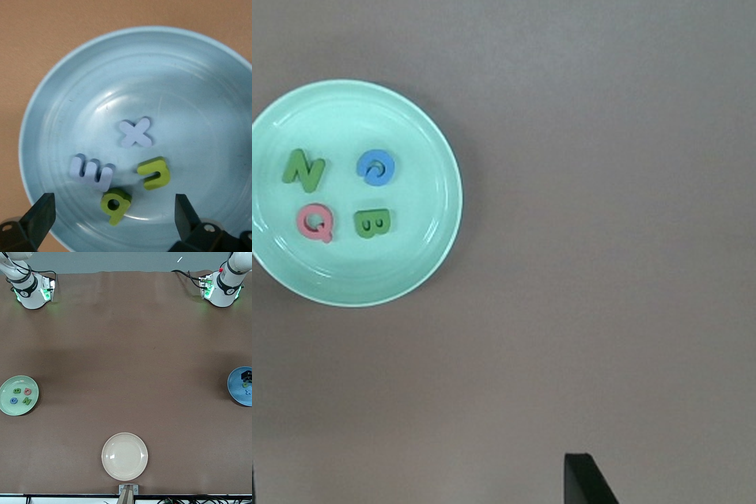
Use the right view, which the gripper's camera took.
* **remaining stroke from the gripper tips to the pale green plate at (416, 250):** 33.2 cm
* **vertical end effector jog to the pale green plate at (416, 250) in wrist frame:** up 4.2 cm
